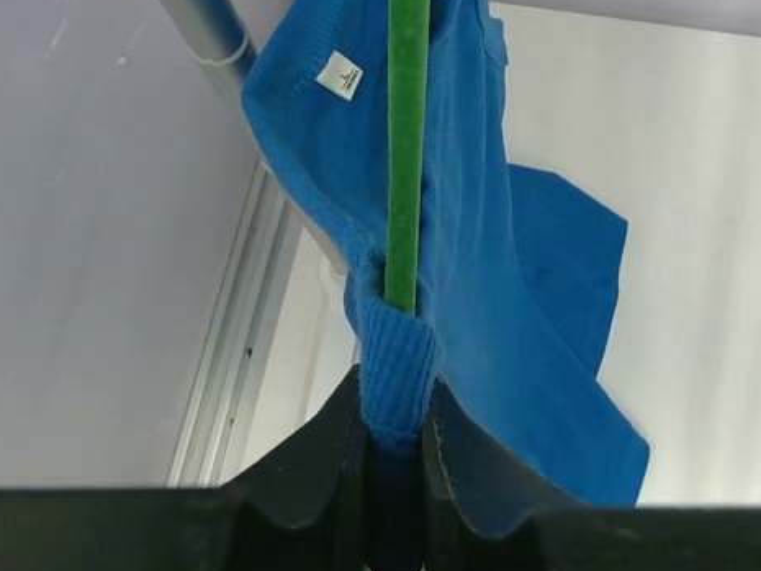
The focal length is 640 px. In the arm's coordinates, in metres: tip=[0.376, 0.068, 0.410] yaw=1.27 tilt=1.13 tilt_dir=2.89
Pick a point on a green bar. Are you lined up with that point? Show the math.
Green bar: pixel (395, 280)
Going straight down, the gripper lands at: (395, 376)
Error right in the image ≈ 0.004 m
Error up in the image ≈ 0.011 m
Image right, in the arm's axes = (cos(yaw), sin(yaw)) = (cos(1.27), sin(1.27)) = (0.296, 0.955)
Image up, in the arm's axes = (-sin(yaw), cos(yaw)) = (-0.955, 0.296)
Move = error right × image right + error up × image up = 0.004 × (0.296, 0.955) + 0.011 × (-0.955, 0.296) = (-0.009, 0.007) m
Target = tip + move = (0.376, 0.068) + (-0.009, 0.007) = (0.367, 0.075) m
Distance to move = √((-0.009)² + 0.007²) = 0.011 m
Lined up (within 0.02 m)? 0.011 < 0.02, so yes
